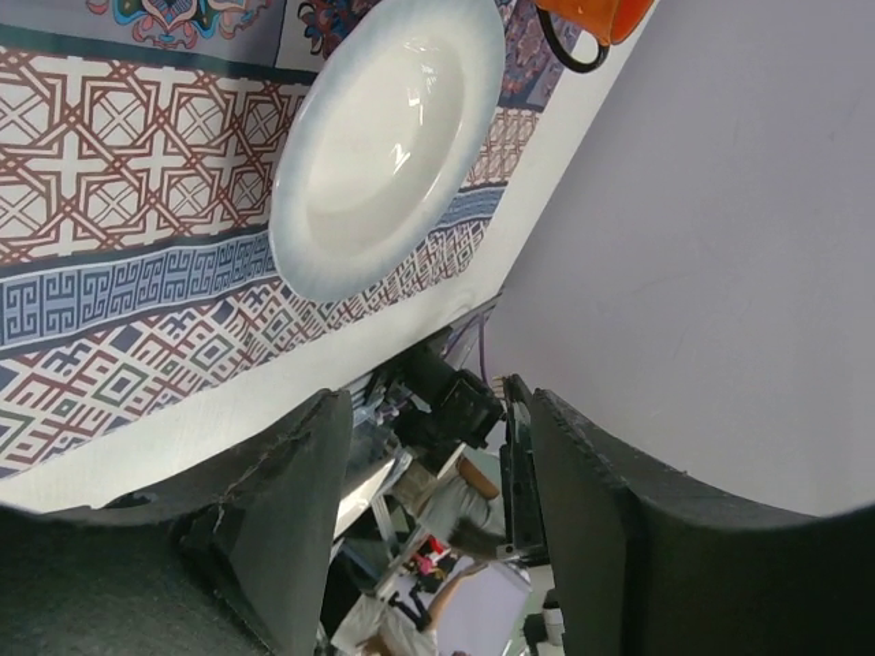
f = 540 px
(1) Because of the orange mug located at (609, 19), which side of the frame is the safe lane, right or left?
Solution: Left
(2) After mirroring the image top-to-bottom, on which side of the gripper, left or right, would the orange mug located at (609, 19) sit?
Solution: Right
